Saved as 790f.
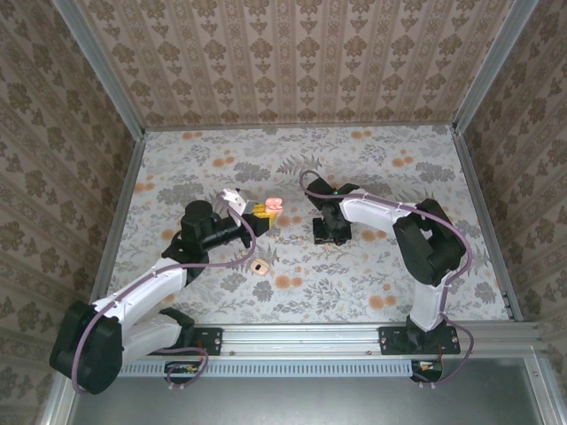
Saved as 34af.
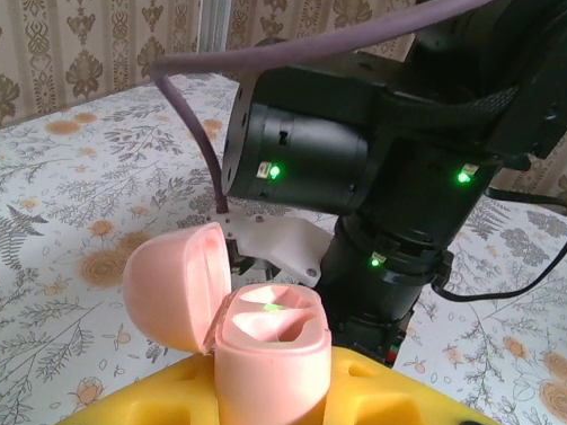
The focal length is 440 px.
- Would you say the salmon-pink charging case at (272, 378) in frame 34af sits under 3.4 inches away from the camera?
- Yes
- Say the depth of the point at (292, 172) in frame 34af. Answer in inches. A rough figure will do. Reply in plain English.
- It's about 7 inches away.
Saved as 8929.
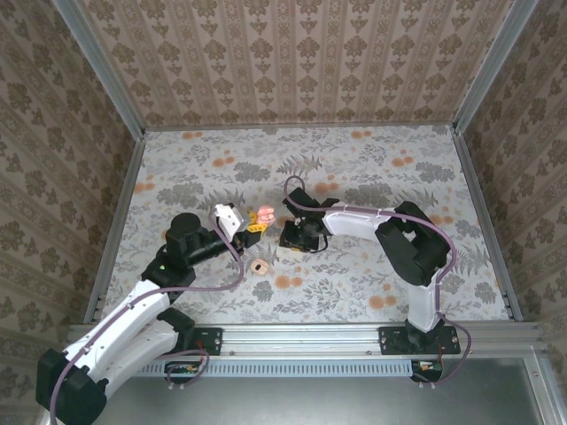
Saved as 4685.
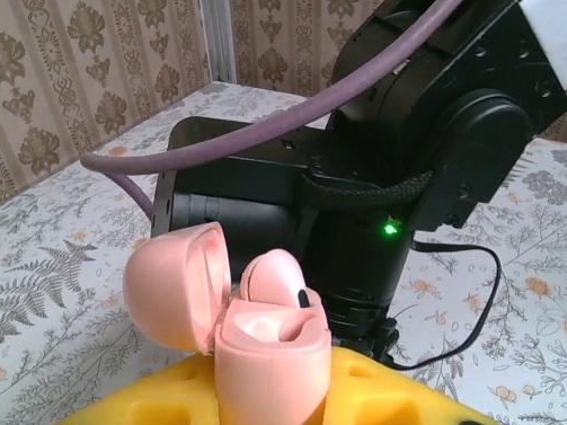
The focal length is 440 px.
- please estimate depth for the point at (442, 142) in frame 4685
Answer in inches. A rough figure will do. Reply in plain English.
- I'd estimate 6 inches.
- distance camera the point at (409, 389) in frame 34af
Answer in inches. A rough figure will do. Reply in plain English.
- The camera is 3 inches from the point at (409, 389) in frame 34af.
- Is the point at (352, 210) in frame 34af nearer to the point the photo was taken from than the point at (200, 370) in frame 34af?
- No
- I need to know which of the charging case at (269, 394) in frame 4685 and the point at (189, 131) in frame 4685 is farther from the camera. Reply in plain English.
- It's the point at (189, 131) in frame 4685.
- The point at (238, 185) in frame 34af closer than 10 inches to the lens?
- Yes
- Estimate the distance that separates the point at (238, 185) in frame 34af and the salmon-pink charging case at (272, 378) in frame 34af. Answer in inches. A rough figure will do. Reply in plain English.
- About 5 inches.
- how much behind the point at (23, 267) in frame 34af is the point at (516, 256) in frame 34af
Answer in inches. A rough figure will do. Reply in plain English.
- About 6 inches further away.
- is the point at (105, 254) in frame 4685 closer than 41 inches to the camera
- Yes
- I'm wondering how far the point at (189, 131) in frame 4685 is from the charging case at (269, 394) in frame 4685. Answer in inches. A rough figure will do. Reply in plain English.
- Looks like 5 inches.
